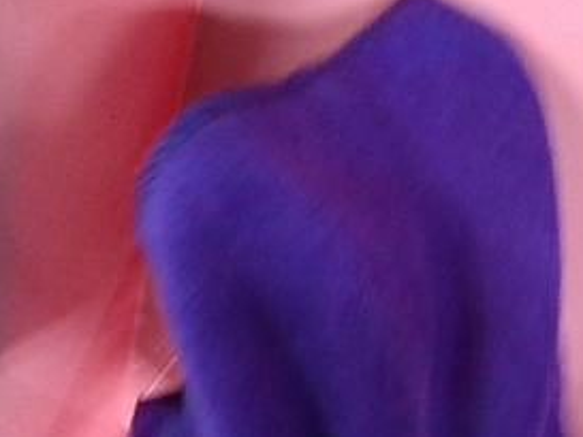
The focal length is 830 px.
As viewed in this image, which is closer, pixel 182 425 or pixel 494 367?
pixel 182 425

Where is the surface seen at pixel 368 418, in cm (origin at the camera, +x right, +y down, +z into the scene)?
(1.4, 3.6, 14.3)

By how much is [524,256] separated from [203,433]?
0.105 m

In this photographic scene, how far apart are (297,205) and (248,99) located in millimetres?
41

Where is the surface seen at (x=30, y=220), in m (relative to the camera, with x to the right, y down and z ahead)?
(-0.064, 0.001, 0.218)

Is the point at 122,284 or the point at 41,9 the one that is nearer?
the point at 41,9

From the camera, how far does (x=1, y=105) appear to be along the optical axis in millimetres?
185

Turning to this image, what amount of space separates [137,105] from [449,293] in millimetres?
104

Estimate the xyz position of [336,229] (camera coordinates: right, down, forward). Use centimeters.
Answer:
(0.9, 0.2, 15.5)

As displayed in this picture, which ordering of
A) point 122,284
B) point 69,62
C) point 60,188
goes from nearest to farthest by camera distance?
point 69,62, point 60,188, point 122,284

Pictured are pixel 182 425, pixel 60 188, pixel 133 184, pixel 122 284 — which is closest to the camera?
pixel 182 425

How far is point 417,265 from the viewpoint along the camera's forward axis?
183 mm

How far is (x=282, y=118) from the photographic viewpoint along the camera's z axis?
0.603ft

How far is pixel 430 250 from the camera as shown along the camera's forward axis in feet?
0.648

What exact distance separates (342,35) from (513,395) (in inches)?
4.40

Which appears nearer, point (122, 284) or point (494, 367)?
point (494, 367)

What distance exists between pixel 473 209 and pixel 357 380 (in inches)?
3.10

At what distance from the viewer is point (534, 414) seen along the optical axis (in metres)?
0.205

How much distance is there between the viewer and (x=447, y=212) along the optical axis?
206 millimetres

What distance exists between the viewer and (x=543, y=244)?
0.693 ft

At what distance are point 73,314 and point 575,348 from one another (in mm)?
161

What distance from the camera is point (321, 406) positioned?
14.4 cm

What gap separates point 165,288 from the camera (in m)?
0.149
